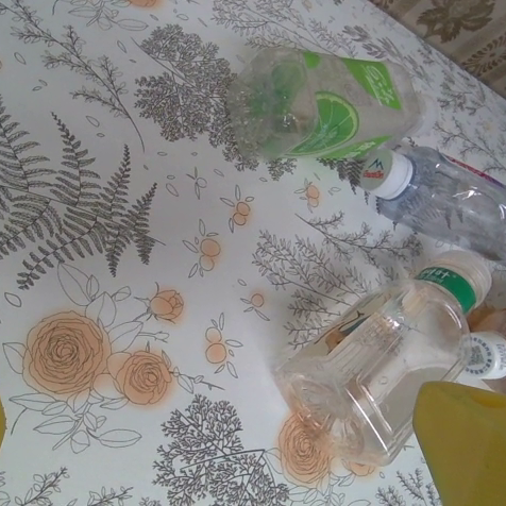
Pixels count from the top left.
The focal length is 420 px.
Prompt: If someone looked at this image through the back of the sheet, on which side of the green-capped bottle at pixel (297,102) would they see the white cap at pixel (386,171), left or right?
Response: Left.

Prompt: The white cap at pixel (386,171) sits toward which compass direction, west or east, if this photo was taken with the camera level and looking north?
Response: East.

